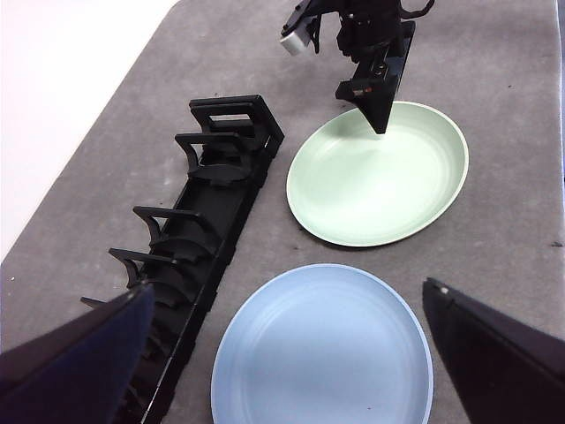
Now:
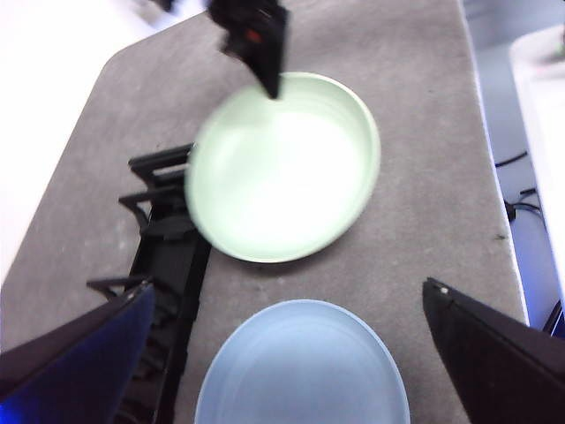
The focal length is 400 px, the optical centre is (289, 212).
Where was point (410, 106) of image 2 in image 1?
[486, 98]
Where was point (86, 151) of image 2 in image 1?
[143, 86]
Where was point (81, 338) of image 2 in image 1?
on the gripper
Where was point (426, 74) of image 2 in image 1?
[509, 69]
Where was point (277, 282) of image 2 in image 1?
[316, 245]
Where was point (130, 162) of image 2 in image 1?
[190, 103]
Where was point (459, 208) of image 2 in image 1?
[519, 207]
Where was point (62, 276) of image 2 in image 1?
[104, 201]
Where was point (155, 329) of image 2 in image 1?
[191, 265]
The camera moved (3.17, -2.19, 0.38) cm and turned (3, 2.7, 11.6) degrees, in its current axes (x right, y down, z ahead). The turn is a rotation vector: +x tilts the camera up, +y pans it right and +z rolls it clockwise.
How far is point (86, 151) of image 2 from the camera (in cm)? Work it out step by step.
In image 1: (143, 86)
Lens distortion: small
Without the rotation = (143, 86) rotated by (-3, -2.7, -11.6) degrees = (103, 140)
Shift in x = 103 − 86 = 17 px
Pixels from centre = 103 − 289 = -186 px
Depth = (focal length × move right − pixels from centre × move ahead) ÷ shift = (400 × 3.17 − (-186) × 0.38) ÷ 17 = (1268 − (-70.68)) ÷ 17 = 1338.68 ÷ 17 = 78.7 cm
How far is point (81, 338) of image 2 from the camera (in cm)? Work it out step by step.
In image 1: it moves with the camera, so can't triangulate
Depth ≈ 9.2 cm
